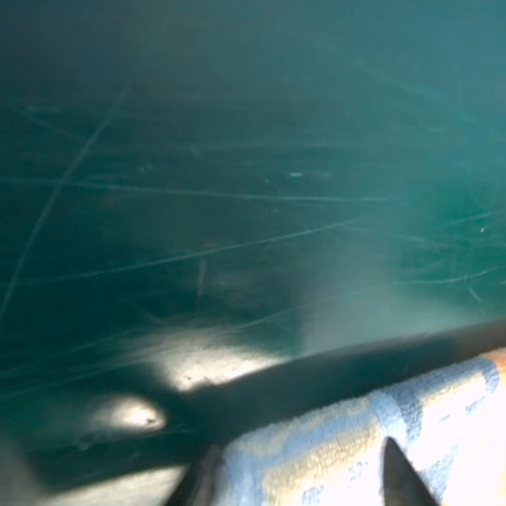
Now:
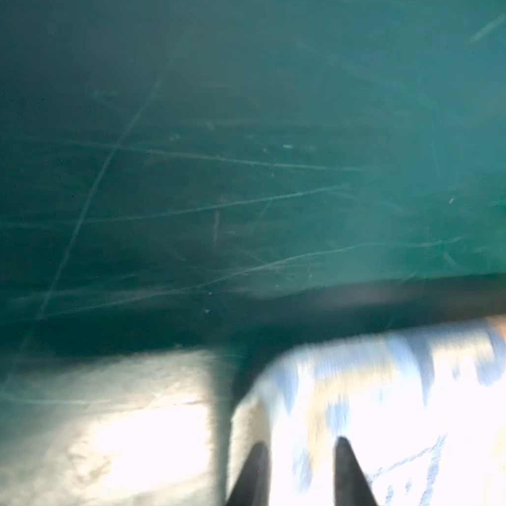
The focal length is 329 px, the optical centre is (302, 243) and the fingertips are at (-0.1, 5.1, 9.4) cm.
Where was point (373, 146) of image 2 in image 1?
[399, 170]
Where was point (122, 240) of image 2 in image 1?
[74, 303]
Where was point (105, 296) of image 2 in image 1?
[51, 374]
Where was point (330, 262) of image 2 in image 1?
[341, 308]
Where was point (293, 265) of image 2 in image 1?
[297, 316]
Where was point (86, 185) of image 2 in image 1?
[20, 236]
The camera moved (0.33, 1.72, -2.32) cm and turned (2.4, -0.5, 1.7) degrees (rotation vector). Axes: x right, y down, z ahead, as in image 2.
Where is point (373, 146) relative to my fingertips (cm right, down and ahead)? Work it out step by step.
In image 1: (399, 170)
Lens distortion: small
Without the rotation = (399, 170) rotated by (-2.4, 0.5, -1.7) degrees = (399, 181)
Disparity in y = 181 - 146 = 35 px
Pixels from centre = 181 - 243 = -62 px
Depth = (focal length * move down - pixels from centre * move ahead) / disparity = (329 * 1.72 - (-62) * (-2.32)) / 35 = (565.88 - 143.84) / 35 = 422.04 / 35 = 12.1 cm
Right of the camera ~ 2.6 cm
Down from the camera ~ -3.3 cm
Offset = (right, down, depth) - fingertips = (2.6, -3.3, 12.1) - (-0.1, 5.1, 9.4) = (2.7, -8.4, 2.7) cm
Would closing now pinch that exact spot? no
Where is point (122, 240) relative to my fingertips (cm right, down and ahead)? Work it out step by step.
In image 1: (74, 303)
Lens distortion: small
Without the rotation = (74, 303) rotated by (-2.4, 0.5, -1.7) degrees = (78, 324)
Disparity in y = 324 - 240 = 84 px
Pixels from centre = 324 - 243 = 81 px
Depth = (focal length * move down - pixels from centre * move ahead) / disparity = (329 * 1.72 - 81 * (-2.32)) / 84 = (565.88 - (-187.92)) / 84 = 753.8 / 84 = 9.0 cm
Right of the camera = (x - centre x) * depth / focal length = (122 - 302) * 9.0 / 329 = -4.9 cm
Down from the camera = (y - centre y) * depth / focal length = (240 - 243) * 9.0 / 329 = -0.1 cm
Offset = (right, down, depth) - fingertips = (-4.9, -0.1, 9.0) - (-0.1, 5.1, 9.4) = (-4.8, -5.2, -0.4) cm
Would closing now pinch that exact spot? no
